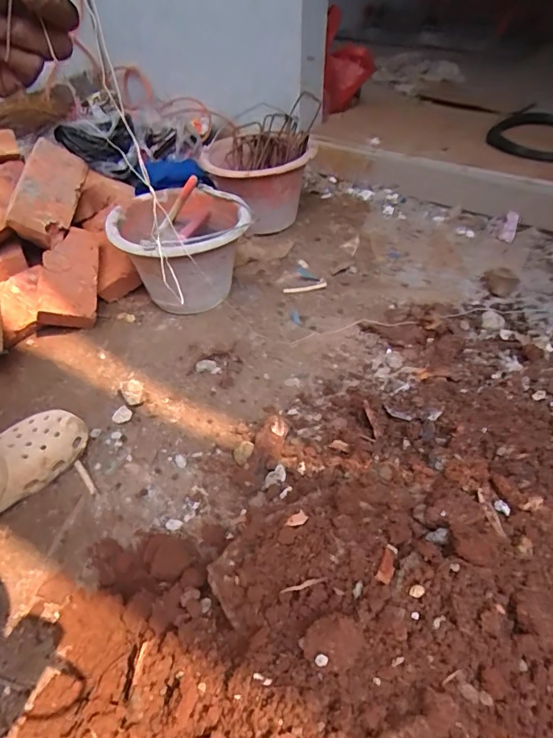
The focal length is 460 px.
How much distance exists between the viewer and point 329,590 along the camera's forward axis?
1.184 feet

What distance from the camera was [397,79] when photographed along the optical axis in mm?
1425

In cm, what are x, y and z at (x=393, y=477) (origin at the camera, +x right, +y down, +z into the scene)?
(11.8, 11.0, 46.2)

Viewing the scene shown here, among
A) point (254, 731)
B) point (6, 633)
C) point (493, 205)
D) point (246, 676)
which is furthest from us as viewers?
point (493, 205)

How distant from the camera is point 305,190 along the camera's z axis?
3.919 ft

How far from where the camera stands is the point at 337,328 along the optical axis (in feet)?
2.653

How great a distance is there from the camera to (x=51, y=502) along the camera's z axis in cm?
60.7

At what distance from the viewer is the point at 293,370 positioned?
733 millimetres

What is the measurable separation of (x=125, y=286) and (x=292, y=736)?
772 millimetres

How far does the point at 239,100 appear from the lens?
1129 millimetres

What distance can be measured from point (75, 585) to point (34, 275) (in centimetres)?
56.1

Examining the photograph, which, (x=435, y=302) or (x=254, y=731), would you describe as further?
(x=435, y=302)

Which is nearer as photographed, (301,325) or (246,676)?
(246,676)

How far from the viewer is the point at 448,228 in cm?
99.2

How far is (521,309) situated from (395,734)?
701mm

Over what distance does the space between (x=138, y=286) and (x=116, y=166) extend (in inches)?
14.10

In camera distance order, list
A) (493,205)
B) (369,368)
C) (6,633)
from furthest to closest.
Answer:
(493,205), (369,368), (6,633)

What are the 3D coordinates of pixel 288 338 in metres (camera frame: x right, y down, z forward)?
(0.020, -0.054, 0.795)

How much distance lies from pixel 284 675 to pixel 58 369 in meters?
0.616

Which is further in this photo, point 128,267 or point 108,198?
point 108,198

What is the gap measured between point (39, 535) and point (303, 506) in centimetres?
35.0

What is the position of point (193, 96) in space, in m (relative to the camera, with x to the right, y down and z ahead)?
(-0.219, -0.717, 1.208)

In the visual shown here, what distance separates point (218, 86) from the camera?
1157mm
